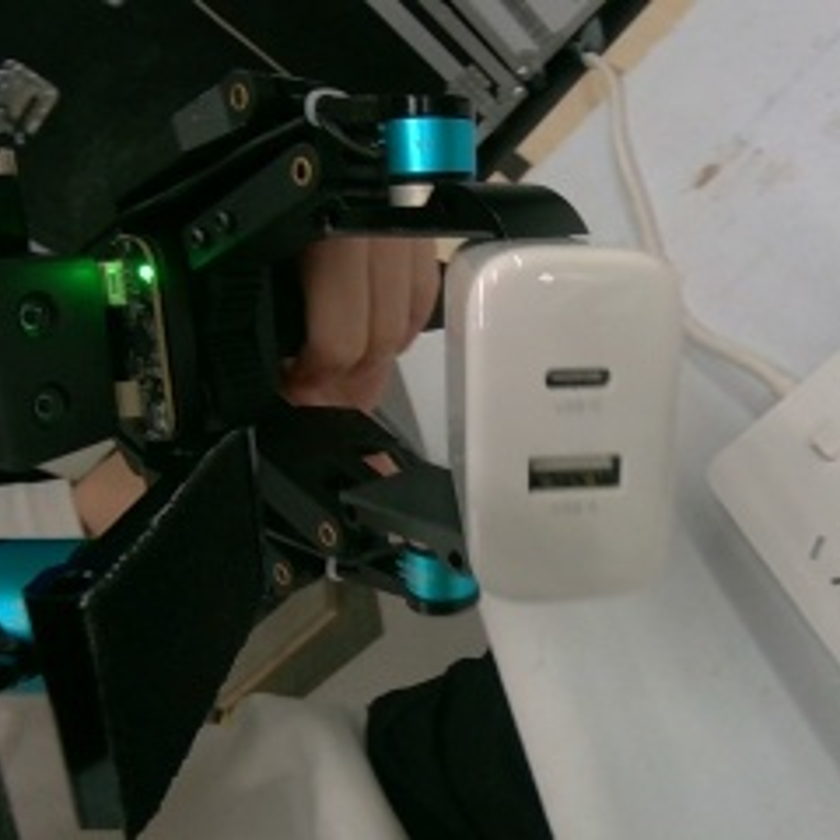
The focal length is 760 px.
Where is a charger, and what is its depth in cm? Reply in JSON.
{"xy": [561, 306], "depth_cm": 8.9}
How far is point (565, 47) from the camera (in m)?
1.87
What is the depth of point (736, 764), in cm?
25.4
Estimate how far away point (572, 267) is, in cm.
8.9
